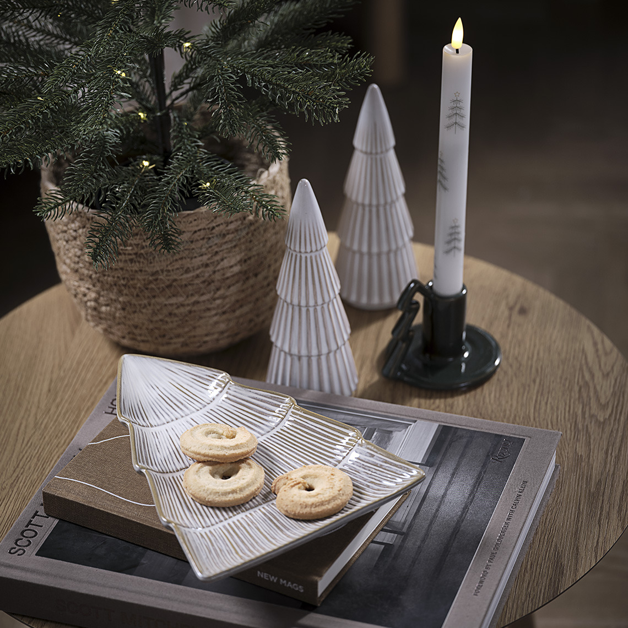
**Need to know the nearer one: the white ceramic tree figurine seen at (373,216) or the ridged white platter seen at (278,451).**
The ridged white platter.

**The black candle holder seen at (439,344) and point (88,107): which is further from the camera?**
The black candle holder seen at (439,344).

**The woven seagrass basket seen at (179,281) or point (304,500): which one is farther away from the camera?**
The woven seagrass basket seen at (179,281).

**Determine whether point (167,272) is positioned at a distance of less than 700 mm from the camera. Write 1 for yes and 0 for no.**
0

